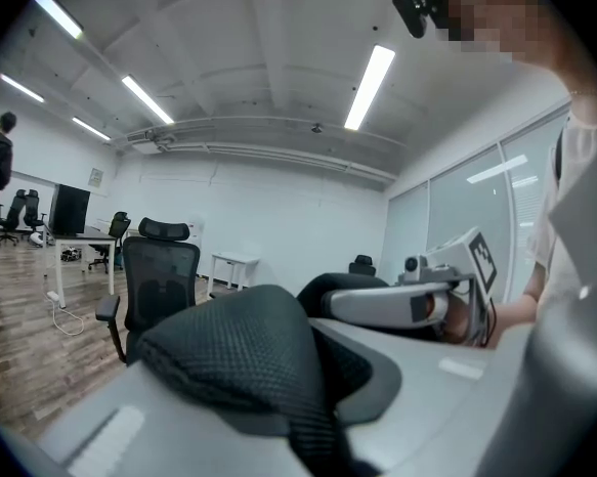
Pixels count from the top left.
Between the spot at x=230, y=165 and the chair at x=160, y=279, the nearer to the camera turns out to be the chair at x=160, y=279.
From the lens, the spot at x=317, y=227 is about 3.1m away.
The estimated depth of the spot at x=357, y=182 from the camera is 3.2m.
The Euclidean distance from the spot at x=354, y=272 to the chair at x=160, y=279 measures 2.9m.
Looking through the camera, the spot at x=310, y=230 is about 3.1m away.
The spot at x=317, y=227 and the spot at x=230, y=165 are 2.4m apart.
